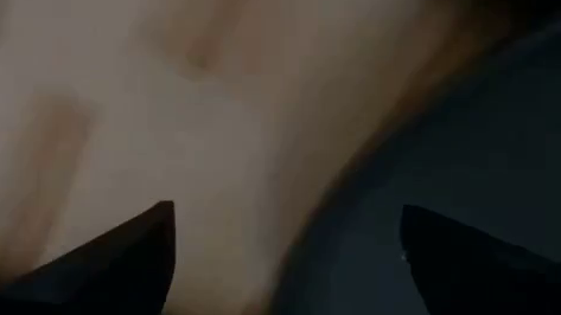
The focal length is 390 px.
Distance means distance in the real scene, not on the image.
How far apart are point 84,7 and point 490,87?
144 millimetres

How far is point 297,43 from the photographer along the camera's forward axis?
0.443 ft

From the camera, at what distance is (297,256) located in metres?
0.168

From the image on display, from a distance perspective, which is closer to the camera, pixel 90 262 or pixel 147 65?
pixel 90 262

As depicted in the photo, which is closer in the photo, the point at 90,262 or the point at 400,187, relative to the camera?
the point at 90,262

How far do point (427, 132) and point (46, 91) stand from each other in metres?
0.141

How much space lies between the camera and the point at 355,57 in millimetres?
138

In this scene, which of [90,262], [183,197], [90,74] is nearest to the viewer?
[90,262]

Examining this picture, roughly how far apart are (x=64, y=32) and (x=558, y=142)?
0.612 ft

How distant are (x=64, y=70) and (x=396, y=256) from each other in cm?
15.1

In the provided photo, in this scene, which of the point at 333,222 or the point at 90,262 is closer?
the point at 90,262

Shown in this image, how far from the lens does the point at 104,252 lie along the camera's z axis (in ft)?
0.229

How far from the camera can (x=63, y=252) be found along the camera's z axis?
16.0 cm

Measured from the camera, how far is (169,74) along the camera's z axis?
0.446 ft

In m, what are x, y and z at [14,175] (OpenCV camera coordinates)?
(-0.105, 0.007, 0.146)

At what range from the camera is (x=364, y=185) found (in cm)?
15.6

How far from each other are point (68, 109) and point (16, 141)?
0.083ft

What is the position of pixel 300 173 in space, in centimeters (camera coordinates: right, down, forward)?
(0.8, 0.6, 15.5)

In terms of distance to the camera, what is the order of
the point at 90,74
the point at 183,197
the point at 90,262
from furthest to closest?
the point at 183,197, the point at 90,74, the point at 90,262

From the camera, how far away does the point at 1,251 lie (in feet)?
0.520

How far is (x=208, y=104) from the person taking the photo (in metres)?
0.141

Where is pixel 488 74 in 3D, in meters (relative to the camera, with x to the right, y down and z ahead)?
(0.074, -0.030, 0.139)

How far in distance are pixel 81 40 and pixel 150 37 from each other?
0.024m
